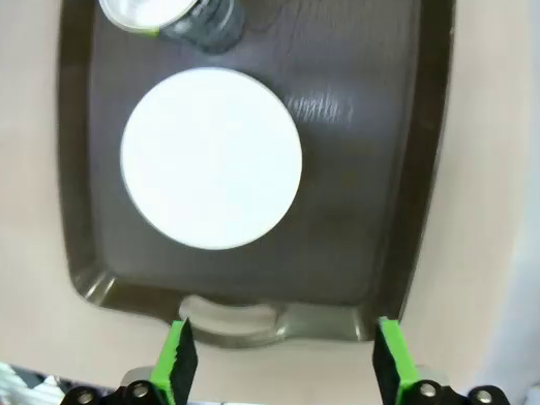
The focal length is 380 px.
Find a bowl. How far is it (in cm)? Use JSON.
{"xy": [211, 159], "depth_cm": 22.1}
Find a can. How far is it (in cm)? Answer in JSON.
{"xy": [167, 4], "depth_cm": 13.4}
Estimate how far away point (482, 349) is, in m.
0.330
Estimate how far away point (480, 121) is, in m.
0.255
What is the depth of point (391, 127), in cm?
26.1
